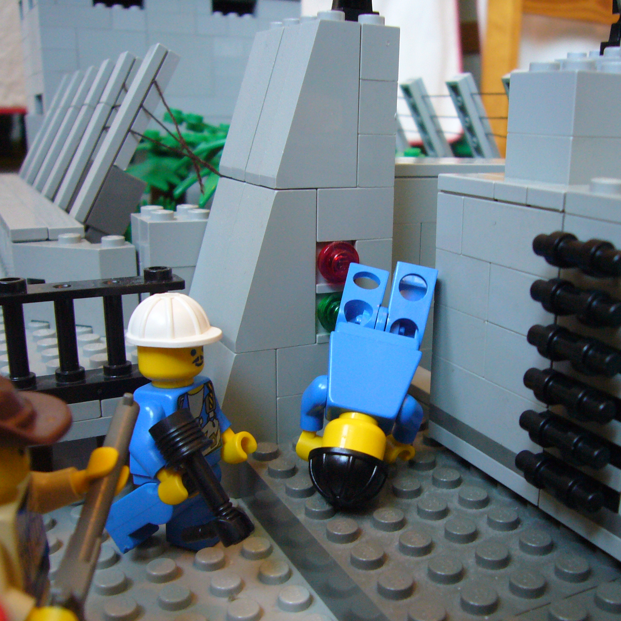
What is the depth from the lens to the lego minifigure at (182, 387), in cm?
12.2
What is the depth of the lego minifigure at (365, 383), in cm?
13.4
